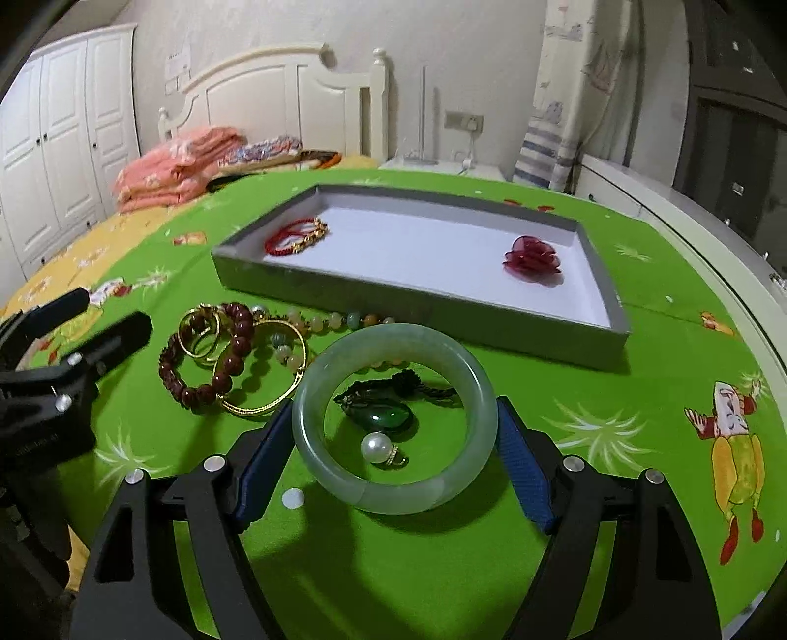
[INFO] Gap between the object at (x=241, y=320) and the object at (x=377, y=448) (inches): 3
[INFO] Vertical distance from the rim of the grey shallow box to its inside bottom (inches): 1
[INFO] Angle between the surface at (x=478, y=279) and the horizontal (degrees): 1
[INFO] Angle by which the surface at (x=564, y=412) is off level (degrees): 0
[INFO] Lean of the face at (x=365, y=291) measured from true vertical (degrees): 1
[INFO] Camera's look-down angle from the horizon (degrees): 42
